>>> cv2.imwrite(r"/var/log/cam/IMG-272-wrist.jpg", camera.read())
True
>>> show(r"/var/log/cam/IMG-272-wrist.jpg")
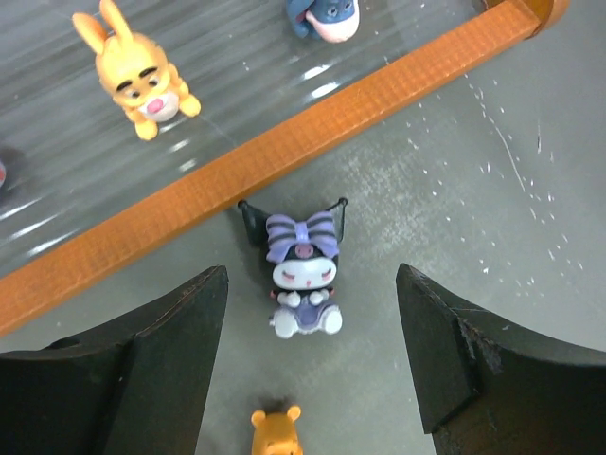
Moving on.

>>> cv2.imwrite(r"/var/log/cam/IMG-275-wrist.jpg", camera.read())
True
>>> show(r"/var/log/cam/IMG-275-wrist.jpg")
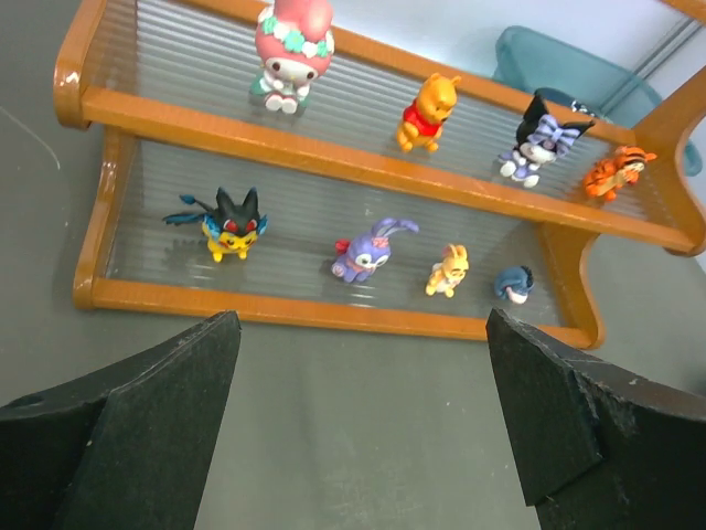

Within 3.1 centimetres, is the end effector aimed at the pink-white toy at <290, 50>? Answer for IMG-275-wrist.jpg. no
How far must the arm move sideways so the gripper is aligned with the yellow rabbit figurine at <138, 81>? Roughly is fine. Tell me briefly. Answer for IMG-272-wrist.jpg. Close to 6 centimetres to the left.
